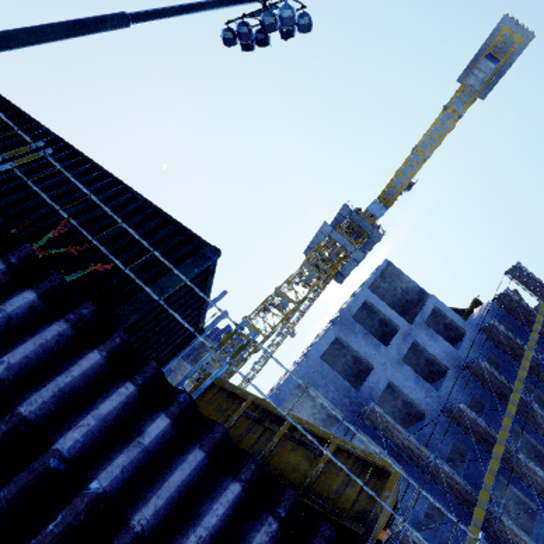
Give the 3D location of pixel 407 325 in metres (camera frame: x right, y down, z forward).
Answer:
(8.91, 3.61, 29.03)

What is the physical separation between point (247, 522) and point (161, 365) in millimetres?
4464

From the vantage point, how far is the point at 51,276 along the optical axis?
515 cm

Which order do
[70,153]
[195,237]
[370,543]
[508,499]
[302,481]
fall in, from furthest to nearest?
[508,499]
[70,153]
[195,237]
[302,481]
[370,543]

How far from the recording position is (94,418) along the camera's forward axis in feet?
14.5

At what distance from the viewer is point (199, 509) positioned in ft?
14.2

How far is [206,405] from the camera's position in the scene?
7.47m

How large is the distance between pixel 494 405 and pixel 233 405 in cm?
2573

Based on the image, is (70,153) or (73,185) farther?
(70,153)

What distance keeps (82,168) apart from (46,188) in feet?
2.51

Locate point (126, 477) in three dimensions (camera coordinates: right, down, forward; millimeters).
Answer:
(-1382, 1976, 4272)

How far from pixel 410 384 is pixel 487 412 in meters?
5.51

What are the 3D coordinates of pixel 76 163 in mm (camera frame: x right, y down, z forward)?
(-3478, -1917, 8192)

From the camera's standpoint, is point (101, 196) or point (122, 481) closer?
point (122, 481)

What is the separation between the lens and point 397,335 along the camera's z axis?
2823cm

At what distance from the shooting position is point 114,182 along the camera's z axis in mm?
8097

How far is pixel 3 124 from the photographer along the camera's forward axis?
8440 millimetres

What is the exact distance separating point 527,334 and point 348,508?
3263 cm

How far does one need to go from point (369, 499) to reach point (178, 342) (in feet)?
14.7

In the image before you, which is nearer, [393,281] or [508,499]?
[508,499]

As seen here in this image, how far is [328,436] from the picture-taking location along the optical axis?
6697 millimetres

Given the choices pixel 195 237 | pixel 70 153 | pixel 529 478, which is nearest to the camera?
pixel 195 237

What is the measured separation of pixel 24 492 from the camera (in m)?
3.90
